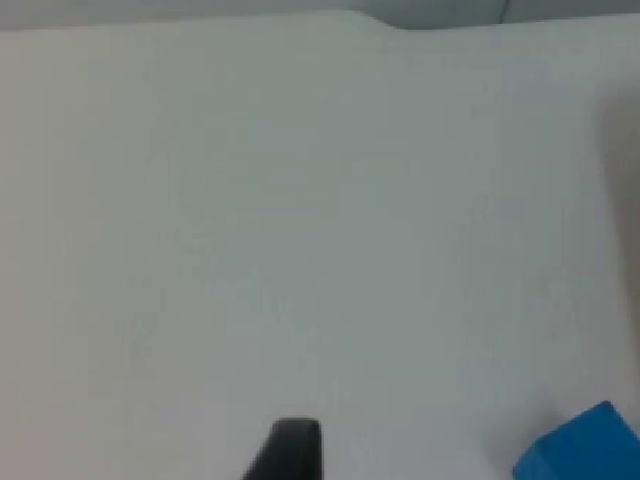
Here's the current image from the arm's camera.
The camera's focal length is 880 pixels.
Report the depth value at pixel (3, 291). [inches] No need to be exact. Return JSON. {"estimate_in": 21}
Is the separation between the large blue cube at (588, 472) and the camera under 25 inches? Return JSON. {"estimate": true}
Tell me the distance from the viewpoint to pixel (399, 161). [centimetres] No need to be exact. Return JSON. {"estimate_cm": 60}
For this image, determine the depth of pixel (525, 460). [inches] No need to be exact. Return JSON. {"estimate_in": 18}
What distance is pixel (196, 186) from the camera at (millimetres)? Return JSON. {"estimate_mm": 578}
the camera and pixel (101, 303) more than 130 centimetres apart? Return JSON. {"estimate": false}
